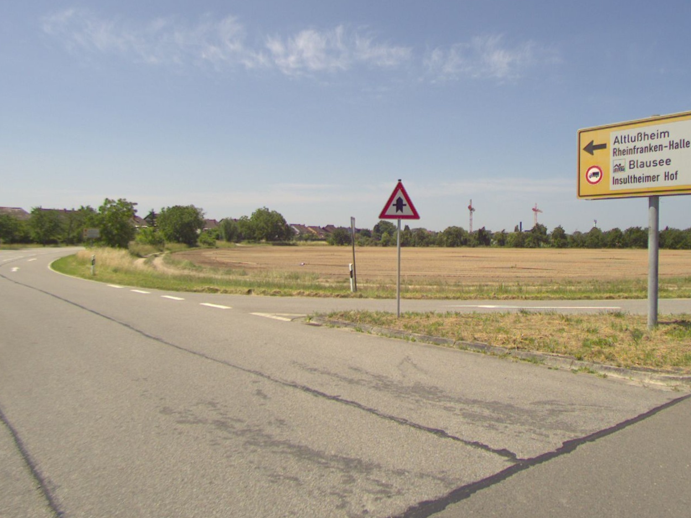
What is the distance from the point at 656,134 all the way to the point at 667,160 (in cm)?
46

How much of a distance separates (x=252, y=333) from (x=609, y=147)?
7.08 metres

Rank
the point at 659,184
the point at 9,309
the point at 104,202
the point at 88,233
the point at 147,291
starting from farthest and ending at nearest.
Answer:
the point at 104,202
the point at 88,233
the point at 147,291
the point at 9,309
the point at 659,184

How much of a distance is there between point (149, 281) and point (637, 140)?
19972 mm

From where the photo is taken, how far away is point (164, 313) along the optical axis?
42.2 feet

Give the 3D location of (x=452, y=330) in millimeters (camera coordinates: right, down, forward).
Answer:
(1811, 1156, 9241)

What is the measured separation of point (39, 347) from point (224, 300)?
810 cm

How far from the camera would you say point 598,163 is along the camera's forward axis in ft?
31.8

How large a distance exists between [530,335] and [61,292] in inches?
633

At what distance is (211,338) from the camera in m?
9.42

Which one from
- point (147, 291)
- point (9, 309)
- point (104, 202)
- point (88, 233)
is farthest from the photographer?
point (104, 202)

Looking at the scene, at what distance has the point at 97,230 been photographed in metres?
61.8

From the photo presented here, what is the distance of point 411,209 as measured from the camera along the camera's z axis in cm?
1084

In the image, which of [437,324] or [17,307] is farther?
[17,307]

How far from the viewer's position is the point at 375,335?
9.82 meters

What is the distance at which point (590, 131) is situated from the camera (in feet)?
32.1

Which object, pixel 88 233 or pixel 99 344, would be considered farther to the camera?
pixel 88 233

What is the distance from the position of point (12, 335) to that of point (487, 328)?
315 inches

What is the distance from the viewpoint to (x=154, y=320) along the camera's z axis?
11702mm

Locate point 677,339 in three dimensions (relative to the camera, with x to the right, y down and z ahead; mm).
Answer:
(5030, 1180, 8151)

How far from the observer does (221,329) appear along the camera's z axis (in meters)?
10.4

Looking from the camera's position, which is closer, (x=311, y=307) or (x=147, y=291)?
(x=311, y=307)

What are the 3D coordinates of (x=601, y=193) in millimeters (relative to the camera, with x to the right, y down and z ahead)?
(4600, -1130, 9659)
